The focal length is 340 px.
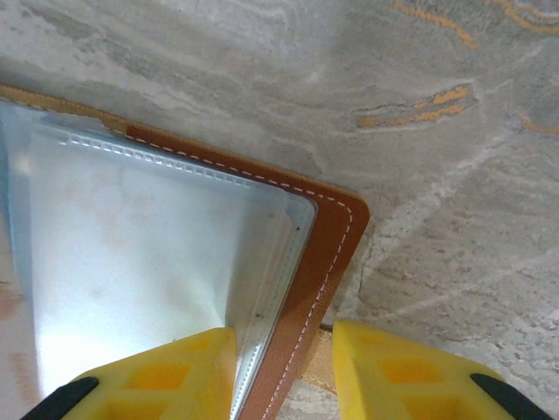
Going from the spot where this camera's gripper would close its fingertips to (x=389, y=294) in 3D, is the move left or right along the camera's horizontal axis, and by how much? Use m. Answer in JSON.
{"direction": "right", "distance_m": 0.028}

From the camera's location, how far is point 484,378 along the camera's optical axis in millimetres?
61

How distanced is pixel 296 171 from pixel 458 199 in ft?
0.126

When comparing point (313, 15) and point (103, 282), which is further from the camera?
point (103, 282)

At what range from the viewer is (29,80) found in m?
0.074

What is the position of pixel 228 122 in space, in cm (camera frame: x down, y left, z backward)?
(-1.9, 1.2, -7.5)

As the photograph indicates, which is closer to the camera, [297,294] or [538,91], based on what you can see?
[538,91]

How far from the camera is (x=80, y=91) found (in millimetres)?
74

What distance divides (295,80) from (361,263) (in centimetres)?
4.8

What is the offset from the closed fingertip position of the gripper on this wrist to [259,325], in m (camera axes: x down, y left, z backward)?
(-0.004, 0.007, -0.001)

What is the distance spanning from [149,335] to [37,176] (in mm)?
50

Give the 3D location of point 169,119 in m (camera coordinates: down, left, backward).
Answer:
(-0.020, 0.025, -0.076)

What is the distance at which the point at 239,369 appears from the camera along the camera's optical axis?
101mm

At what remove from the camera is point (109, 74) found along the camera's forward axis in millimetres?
72

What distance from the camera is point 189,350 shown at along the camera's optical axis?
7.5cm

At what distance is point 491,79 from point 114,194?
0.085 meters

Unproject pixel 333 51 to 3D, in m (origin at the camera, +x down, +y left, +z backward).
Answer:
(-0.032, -0.010, -0.068)

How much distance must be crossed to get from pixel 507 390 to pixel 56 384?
124 mm

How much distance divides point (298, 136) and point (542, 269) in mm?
70

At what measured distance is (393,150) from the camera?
7.5 cm

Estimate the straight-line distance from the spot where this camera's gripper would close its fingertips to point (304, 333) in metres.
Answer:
0.006

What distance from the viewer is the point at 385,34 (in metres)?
0.066

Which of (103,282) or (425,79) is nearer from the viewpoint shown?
(425,79)

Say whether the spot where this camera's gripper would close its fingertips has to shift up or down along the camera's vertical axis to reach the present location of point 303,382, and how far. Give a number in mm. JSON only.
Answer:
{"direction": "down", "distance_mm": 19}

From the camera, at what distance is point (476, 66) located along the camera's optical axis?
6.7 cm
